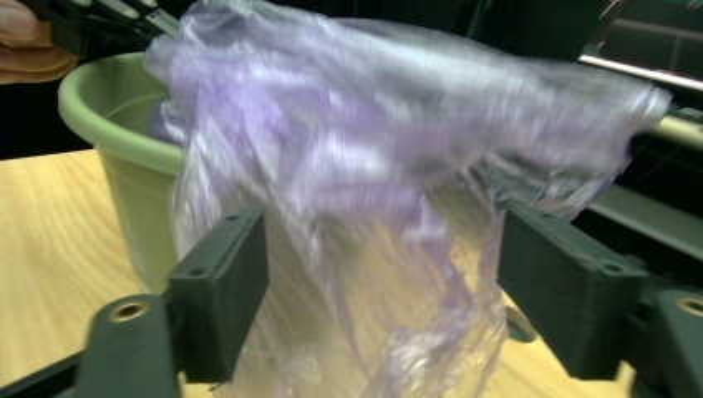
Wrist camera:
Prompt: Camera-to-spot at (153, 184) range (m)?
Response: Approximately 0.16 meters.

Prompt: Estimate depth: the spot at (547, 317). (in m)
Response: Approximately 0.08 meters.

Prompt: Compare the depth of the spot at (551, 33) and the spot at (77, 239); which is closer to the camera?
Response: The spot at (77, 239).

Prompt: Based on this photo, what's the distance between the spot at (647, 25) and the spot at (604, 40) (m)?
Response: Approximately 0.14 meters.

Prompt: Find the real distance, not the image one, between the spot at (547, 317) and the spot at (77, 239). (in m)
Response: Approximately 0.43 meters.

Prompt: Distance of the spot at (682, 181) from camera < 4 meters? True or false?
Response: True.

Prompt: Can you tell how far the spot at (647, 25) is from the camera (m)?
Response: Approximately 1.39 meters.

